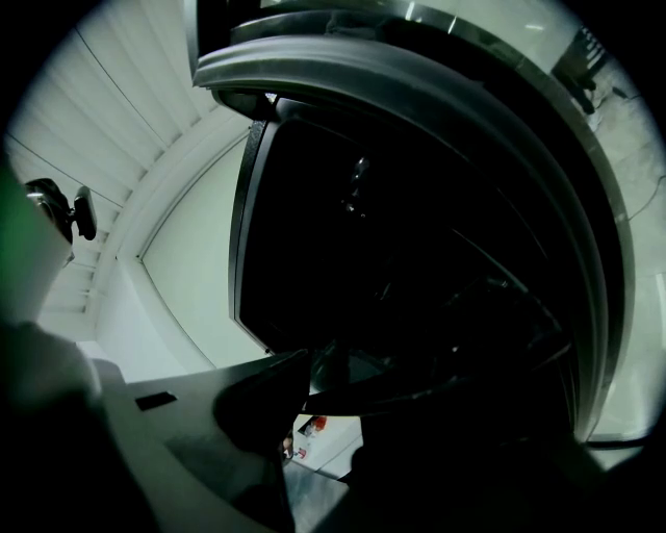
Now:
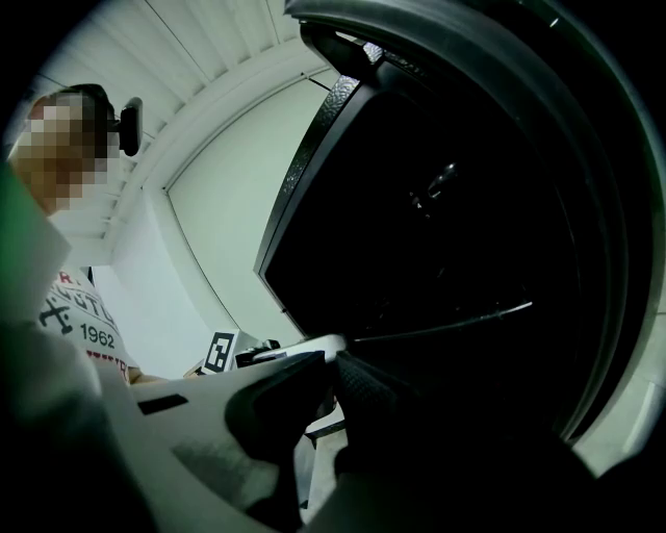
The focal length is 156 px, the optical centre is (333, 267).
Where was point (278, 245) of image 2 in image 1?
[241, 282]
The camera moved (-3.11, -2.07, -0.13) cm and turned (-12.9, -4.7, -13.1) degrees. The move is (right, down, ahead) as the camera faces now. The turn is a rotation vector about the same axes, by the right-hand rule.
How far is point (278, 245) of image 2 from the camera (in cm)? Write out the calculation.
In image 1: (241, 282)
Lens distortion: too large to triangulate
Depth ≈ 20.3 cm
